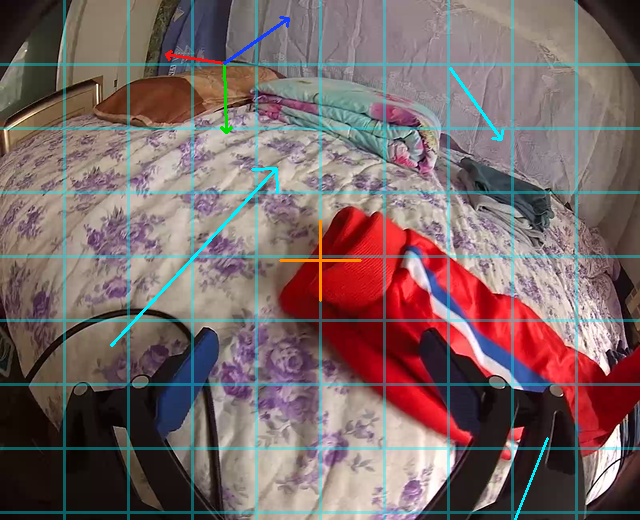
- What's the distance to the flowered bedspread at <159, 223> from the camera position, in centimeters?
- 17.2 centimetres
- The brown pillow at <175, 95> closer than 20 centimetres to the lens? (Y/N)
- N
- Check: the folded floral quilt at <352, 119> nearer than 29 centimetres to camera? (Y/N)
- N
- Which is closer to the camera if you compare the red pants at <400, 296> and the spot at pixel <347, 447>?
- The spot at pixel <347, 447>
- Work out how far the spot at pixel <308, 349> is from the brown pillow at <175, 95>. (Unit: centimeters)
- 53.3 centimetres
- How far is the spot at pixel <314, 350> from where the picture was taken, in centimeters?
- 13.7 centimetres
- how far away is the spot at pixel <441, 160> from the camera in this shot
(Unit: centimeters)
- 62.2 centimetres
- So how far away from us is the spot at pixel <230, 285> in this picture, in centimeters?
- 15.3 centimetres
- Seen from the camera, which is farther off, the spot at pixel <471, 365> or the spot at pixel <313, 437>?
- The spot at pixel <313, 437>
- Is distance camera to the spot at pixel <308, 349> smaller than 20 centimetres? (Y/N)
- Y
